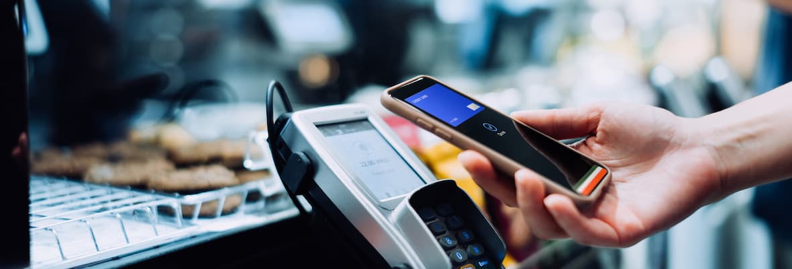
**What's your best estimate of how long the smartphone near 497,137 is?
a) 228 mm b) 371 mm c) 139 mm d) 606 mm**
c) 139 mm

**Determine the length of the phone case near 482,148.
a) 240 mm b) 77 mm c) 136 mm**
c) 136 mm

**How far is the phone case near 482,148 from where the picture was taken?
a) 201 mm b) 96 mm c) 421 mm d) 46 mm**
c) 421 mm

**How much distance separates the camera from the smartphone near 497,137?
a) 438 mm b) 653 mm c) 294 mm d) 197 mm**
a) 438 mm

